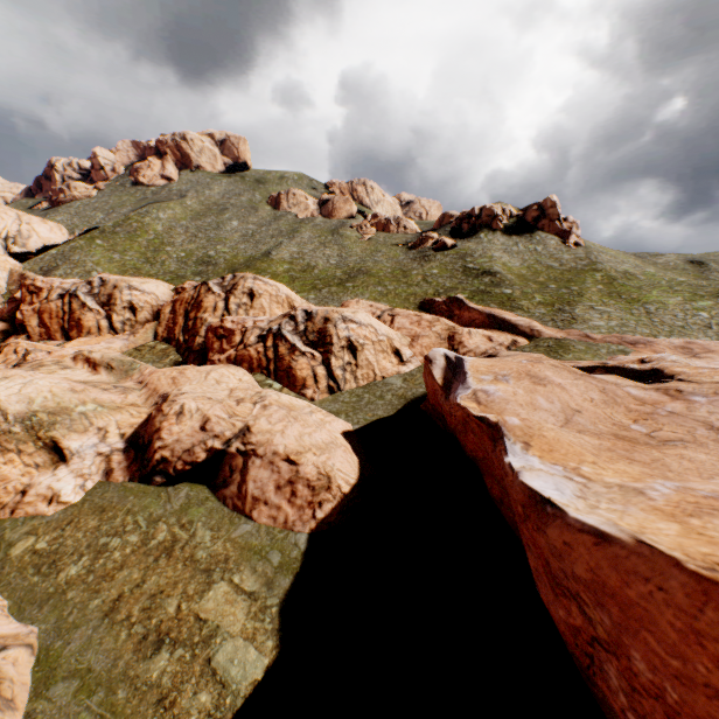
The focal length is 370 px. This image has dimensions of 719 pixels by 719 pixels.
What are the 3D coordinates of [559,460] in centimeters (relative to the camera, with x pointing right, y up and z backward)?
(641, -324, -1185)

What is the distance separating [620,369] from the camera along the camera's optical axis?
2381 cm

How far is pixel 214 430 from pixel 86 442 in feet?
27.1

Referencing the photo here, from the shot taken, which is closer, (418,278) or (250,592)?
(250,592)

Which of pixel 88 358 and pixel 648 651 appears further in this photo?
pixel 88 358

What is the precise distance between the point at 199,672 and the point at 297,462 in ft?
30.6

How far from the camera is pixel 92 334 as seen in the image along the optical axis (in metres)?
44.0

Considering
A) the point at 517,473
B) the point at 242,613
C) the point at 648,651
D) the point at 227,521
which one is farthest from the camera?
the point at 227,521

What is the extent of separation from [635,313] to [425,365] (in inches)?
1272

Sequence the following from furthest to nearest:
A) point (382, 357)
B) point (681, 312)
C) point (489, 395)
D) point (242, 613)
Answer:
point (681, 312), point (382, 357), point (489, 395), point (242, 613)

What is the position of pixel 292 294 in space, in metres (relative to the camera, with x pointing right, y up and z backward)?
(-8.08, 7.81, -45.30)

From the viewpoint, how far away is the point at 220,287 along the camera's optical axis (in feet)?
148

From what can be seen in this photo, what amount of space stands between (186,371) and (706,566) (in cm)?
3214

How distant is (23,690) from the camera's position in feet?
41.1

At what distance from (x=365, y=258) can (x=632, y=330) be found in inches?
1871

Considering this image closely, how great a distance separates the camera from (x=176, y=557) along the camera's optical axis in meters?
17.5

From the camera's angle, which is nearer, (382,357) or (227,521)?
(227,521)

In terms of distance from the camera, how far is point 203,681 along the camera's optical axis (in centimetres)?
1280

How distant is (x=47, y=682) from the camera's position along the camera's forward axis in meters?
13.1

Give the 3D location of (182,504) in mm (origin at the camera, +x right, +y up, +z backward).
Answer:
(-9630, -7926, -20331)

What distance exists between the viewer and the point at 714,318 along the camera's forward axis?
38.5 metres

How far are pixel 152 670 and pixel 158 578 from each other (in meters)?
3.95

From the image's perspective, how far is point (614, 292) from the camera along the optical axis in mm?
47419
